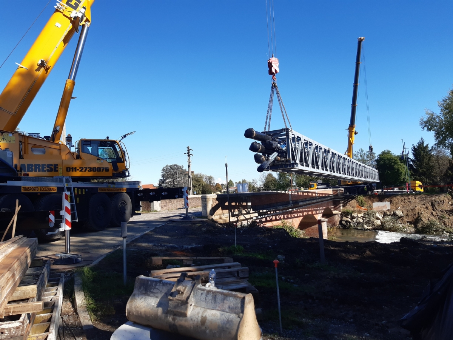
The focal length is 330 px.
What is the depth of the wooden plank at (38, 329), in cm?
408.2
